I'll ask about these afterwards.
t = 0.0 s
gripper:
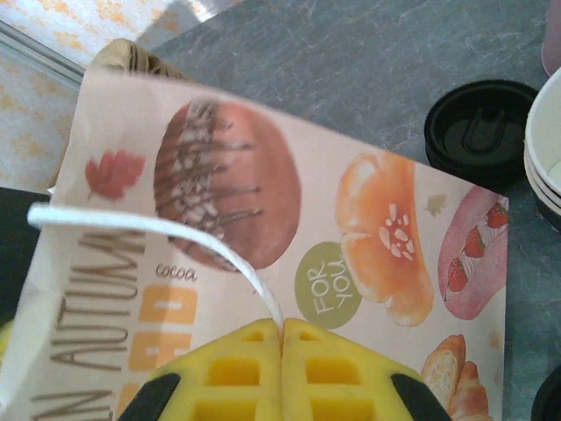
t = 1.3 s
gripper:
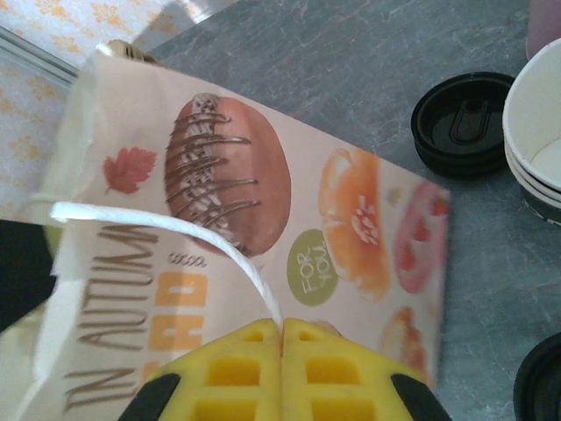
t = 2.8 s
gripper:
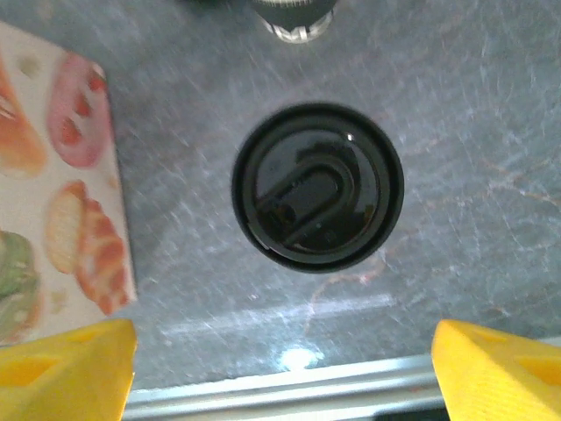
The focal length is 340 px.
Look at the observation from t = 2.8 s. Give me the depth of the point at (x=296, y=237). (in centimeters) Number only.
16.7
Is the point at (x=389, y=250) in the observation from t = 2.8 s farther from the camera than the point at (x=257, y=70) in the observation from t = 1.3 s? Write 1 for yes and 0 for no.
0
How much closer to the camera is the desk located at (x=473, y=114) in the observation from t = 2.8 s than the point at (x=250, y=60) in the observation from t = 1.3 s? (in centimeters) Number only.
25.2
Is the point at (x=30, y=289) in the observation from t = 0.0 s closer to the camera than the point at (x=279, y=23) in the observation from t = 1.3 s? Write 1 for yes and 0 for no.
1
